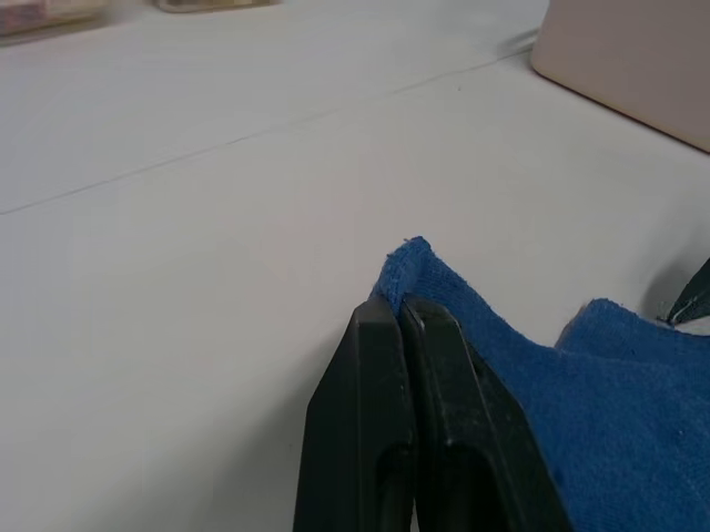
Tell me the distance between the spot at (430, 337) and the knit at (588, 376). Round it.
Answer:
9 centimetres or so.
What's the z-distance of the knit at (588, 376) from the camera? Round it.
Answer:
Roughly 14 centimetres.
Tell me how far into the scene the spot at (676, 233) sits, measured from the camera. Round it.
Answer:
The depth is 26 centimetres.
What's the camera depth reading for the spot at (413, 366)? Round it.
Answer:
7 centimetres or so.
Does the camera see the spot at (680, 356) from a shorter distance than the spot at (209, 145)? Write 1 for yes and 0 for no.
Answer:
1
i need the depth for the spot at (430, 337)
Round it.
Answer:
Its depth is about 7 centimetres.
